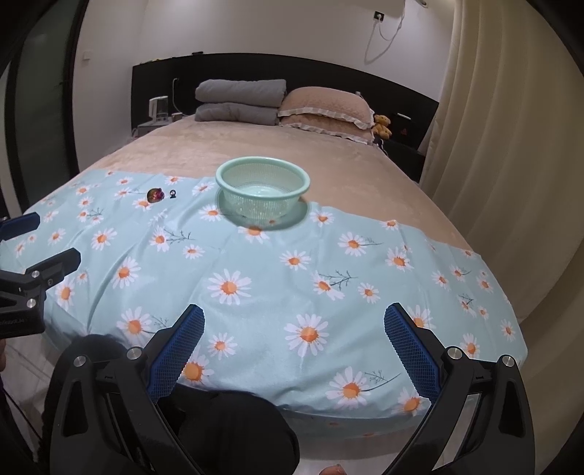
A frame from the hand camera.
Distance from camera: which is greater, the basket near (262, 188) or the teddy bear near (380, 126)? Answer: The teddy bear
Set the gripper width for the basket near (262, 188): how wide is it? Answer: About 6.8 inches
